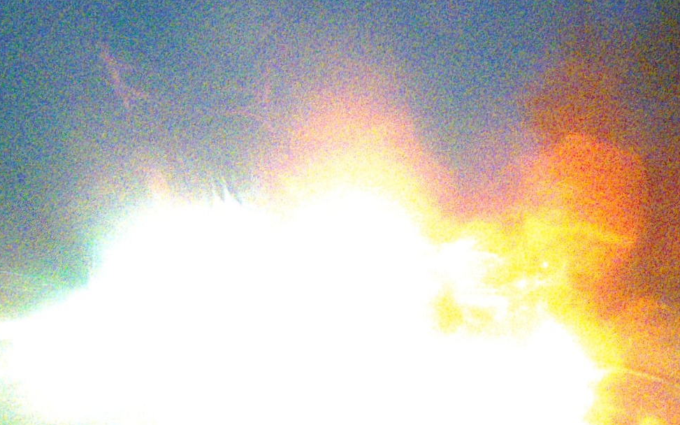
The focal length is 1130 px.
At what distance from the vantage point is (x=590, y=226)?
39.5 meters

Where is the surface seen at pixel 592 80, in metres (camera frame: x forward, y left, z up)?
(39.83, -8.90, 4.43)

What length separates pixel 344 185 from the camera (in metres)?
6.53

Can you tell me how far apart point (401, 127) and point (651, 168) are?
3452 cm

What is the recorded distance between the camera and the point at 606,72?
3924cm

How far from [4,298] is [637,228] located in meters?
28.6

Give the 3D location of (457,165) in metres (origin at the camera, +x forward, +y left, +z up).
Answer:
(6.39, -0.66, 0.25)

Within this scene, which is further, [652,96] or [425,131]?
[652,96]

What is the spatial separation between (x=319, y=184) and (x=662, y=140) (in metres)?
28.0

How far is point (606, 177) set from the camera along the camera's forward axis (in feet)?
126

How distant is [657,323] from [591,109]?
1159cm

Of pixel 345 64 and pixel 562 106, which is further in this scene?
pixel 562 106

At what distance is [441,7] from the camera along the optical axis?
631 centimetres

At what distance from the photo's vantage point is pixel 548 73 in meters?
39.5

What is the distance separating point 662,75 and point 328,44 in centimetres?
2185

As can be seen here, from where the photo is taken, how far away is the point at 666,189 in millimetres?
32649

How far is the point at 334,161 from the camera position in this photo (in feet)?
21.2

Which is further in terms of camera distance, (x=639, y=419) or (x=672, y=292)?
(x=672, y=292)

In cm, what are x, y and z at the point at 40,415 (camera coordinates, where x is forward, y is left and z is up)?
(1302, 344, -223)

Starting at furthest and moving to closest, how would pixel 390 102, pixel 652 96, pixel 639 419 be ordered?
pixel 652 96, pixel 639 419, pixel 390 102

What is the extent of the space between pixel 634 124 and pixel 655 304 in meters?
10.8

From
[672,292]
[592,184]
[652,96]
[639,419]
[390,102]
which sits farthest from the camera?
[592,184]

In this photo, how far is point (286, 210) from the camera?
20.8 ft
